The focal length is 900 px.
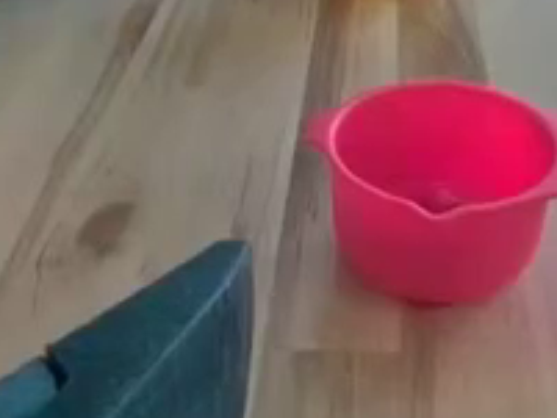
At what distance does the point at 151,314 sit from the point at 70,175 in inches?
11.85

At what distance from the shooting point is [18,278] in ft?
1.070

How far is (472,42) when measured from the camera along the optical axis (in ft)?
1.505

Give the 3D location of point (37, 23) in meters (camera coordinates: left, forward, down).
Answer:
(0.127, 0.486, -0.100)

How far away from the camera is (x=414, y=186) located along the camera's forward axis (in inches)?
13.20

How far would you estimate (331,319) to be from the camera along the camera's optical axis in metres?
0.303

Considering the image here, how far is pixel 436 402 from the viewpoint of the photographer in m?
0.274

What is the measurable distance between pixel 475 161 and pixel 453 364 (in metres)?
0.080

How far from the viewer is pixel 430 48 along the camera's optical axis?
1.489 ft

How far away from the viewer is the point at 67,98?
42.4 centimetres

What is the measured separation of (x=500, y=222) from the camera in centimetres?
27.6

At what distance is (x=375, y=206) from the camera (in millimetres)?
284

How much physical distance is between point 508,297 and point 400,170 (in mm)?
62

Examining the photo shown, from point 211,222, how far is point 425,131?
0.088 meters

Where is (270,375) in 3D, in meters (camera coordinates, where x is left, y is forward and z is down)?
(0.002, 0.286, 0.051)

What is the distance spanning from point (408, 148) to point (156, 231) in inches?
3.90

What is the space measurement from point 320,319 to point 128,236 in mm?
83

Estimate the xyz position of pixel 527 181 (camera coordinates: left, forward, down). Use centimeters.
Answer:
(-8.7, 30.5, -1.0)
